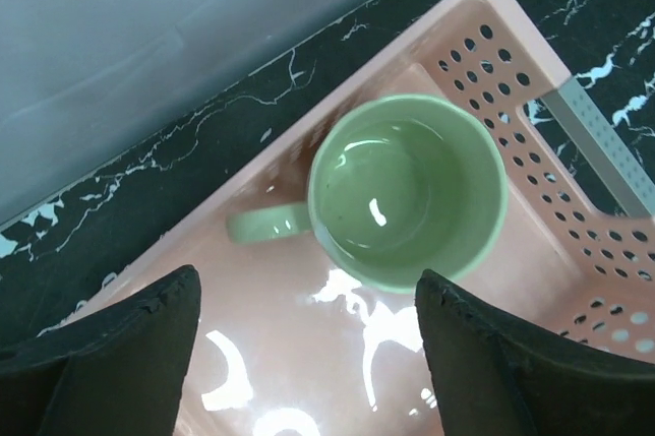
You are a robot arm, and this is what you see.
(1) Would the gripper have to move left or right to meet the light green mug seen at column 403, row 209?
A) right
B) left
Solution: A) right
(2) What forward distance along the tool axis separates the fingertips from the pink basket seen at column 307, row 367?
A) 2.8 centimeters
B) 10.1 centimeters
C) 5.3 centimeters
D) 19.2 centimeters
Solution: A) 2.8 centimeters
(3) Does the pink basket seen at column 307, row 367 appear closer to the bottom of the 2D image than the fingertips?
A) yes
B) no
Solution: A) yes
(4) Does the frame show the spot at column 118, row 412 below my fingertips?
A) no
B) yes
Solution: B) yes
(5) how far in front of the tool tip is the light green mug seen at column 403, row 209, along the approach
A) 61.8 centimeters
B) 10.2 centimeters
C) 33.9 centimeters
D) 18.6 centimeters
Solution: B) 10.2 centimeters
